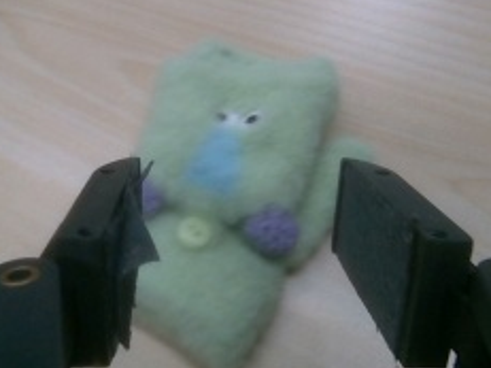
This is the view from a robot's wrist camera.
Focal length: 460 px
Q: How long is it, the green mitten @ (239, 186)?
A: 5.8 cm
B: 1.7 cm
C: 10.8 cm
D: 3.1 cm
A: C
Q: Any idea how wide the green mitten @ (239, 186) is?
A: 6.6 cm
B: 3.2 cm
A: A
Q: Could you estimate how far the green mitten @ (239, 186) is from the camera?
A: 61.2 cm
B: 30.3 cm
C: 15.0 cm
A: C
